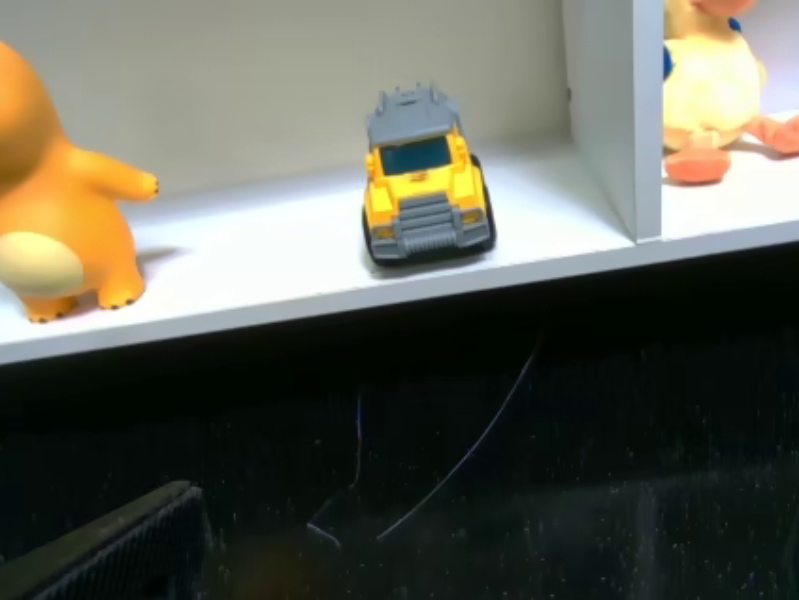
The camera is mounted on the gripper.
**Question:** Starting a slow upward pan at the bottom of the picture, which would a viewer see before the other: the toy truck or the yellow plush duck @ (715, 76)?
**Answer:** the toy truck

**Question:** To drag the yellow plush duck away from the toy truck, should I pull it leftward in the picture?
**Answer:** no

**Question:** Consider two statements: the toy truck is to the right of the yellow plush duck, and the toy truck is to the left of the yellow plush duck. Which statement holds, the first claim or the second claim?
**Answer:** the second claim

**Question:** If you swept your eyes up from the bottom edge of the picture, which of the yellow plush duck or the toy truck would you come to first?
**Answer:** the toy truck

